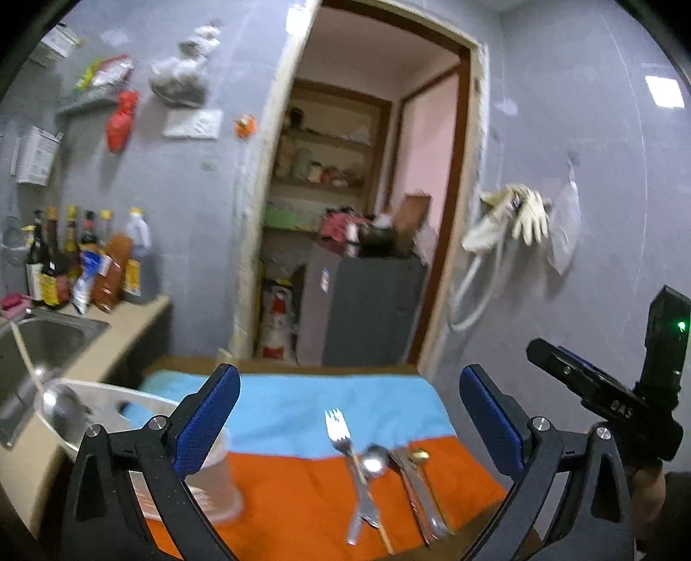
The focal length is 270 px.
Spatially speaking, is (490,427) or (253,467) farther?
(253,467)

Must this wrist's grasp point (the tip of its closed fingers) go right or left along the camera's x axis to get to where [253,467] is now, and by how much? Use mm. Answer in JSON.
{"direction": "left", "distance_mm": 108}

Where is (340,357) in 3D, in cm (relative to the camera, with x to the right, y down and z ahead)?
(-3.4, 33.5, 130.4)

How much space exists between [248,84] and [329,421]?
0.840 m

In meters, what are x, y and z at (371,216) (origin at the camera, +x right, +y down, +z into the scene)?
(0.185, -0.568, 1.953)

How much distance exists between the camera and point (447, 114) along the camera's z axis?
1.166 meters

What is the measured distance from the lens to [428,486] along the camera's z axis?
0.840 feet

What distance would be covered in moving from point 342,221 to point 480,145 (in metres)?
1.081

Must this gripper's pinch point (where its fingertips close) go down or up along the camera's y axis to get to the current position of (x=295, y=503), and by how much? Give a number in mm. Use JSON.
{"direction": "down", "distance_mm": 192}

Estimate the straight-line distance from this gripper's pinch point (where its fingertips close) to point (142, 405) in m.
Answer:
0.191

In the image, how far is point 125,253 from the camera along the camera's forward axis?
19.33 inches

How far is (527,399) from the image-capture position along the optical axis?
2.122 feet

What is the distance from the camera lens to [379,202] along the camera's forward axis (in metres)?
1.957

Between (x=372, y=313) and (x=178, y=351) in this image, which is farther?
(x=372, y=313)

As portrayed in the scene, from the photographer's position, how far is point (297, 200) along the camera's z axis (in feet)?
6.416

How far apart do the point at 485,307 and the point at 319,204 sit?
152.2cm

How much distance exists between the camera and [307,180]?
1878mm

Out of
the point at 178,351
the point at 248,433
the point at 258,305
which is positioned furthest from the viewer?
the point at 258,305

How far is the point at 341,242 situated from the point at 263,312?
728mm

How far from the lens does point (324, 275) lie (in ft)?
4.238

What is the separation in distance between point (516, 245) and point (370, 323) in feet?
2.538

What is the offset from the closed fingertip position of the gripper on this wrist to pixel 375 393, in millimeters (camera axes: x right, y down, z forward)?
(48, 135, 285)

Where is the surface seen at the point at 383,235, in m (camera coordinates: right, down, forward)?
(0.191, -0.287, 1.346)

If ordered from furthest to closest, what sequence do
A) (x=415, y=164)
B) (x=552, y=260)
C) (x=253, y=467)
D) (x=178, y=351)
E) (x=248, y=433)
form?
(x=415, y=164), (x=178, y=351), (x=552, y=260), (x=248, y=433), (x=253, y=467)

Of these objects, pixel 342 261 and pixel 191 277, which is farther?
pixel 342 261

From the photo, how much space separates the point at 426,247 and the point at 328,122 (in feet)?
4.707

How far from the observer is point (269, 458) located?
0.870 feet
